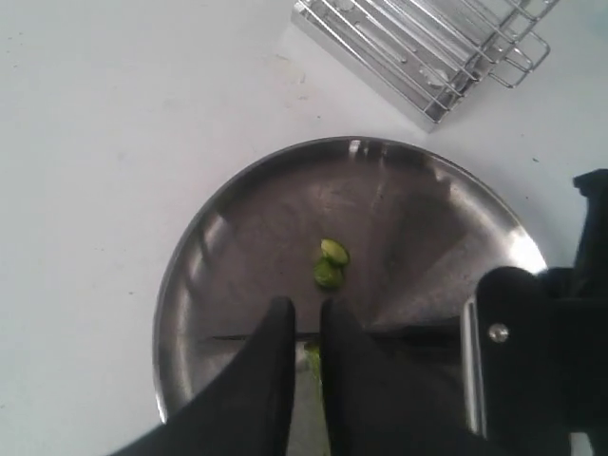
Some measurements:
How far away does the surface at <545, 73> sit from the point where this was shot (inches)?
Looks like 16.1 inches.
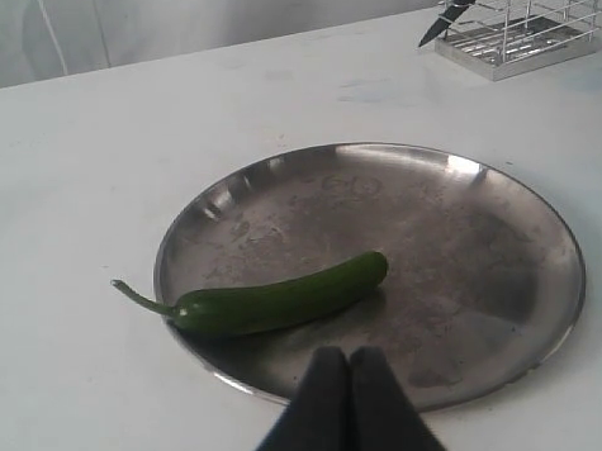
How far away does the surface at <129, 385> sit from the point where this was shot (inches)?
Looks like 12.8 inches.
